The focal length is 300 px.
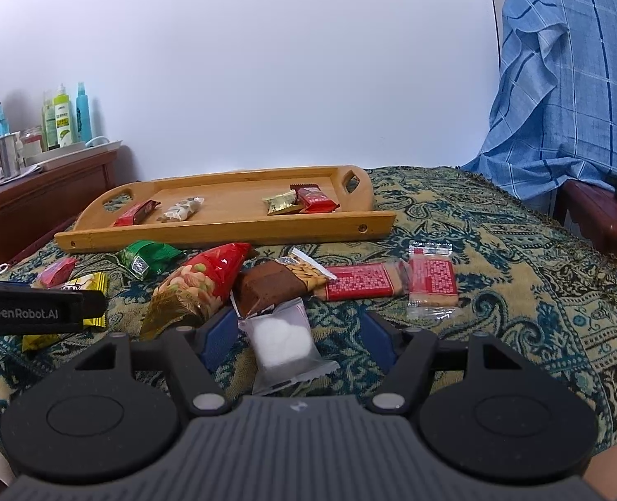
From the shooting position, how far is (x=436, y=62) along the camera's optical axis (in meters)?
0.612

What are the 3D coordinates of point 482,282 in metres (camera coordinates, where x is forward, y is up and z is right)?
(0.216, -0.026, 0.139)

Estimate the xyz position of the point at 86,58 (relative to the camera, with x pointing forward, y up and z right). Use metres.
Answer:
(0.595, 0.561, -0.654)

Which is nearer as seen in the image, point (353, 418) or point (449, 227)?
point (353, 418)

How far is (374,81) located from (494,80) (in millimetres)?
344

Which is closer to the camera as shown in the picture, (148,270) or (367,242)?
(148,270)

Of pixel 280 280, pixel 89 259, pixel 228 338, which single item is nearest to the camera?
pixel 228 338

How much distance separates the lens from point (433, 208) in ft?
1.196

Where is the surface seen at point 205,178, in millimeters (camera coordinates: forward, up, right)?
(502, 124, -179)

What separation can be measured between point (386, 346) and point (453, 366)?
0.024 m

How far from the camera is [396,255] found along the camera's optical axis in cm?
26.0

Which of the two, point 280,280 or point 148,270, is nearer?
point 280,280

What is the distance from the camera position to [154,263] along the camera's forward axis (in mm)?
241

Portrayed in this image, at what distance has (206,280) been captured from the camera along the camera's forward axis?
0.596ft

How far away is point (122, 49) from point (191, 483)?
0.952 metres

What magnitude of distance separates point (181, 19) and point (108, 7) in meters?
0.277

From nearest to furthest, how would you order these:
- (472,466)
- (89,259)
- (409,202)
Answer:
(472,466), (89,259), (409,202)

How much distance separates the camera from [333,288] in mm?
213

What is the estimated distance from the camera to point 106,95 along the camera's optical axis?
653 mm

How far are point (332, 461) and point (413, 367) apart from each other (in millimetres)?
37

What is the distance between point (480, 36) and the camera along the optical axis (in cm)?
56.7

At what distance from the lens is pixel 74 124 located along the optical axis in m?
0.624

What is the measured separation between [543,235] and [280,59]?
25.72 inches
